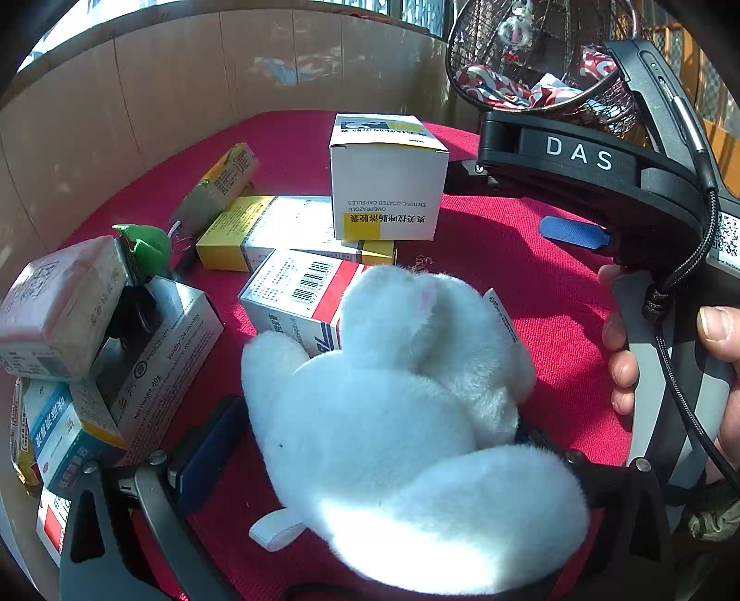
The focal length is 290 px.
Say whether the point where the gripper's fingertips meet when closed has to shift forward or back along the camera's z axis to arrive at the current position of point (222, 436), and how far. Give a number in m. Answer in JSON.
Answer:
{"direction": "back", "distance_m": 0.046}

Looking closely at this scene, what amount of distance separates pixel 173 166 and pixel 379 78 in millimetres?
821

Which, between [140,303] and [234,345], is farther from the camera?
[234,345]

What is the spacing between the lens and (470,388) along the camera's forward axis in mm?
78

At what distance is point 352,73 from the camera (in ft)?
2.008

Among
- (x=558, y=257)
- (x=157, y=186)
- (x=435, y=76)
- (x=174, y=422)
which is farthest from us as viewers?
(x=435, y=76)

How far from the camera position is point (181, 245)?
173mm

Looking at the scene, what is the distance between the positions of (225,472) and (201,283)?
0.364ft

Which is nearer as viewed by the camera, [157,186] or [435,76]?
[157,186]

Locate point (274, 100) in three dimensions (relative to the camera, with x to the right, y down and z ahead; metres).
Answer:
(-0.190, -0.442, 0.448)

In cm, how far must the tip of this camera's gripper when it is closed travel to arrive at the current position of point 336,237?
7.7

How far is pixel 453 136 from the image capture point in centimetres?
30.9

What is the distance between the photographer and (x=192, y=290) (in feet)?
0.370

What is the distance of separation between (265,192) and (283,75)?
1.509 feet

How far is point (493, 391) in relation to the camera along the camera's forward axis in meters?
0.077

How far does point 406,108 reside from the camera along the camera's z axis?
1.020m

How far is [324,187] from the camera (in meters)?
0.214

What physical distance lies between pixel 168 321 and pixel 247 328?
0.042 metres

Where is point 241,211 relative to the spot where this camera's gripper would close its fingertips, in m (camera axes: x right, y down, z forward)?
(-0.082, -0.101, 0.035)

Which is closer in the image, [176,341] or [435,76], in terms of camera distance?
[176,341]

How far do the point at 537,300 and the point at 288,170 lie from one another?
233 mm

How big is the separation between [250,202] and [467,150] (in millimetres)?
250

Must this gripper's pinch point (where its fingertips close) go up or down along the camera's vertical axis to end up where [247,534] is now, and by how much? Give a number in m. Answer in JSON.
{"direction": "down", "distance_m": 0.048}

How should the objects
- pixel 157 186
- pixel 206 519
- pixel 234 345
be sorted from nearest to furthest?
pixel 206 519
pixel 234 345
pixel 157 186

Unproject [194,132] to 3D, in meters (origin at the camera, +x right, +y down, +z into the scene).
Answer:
(-0.284, -0.298, 0.336)

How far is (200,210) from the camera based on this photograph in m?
0.160

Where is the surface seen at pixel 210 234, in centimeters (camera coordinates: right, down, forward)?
(-9.6, -4.8, 15.2)
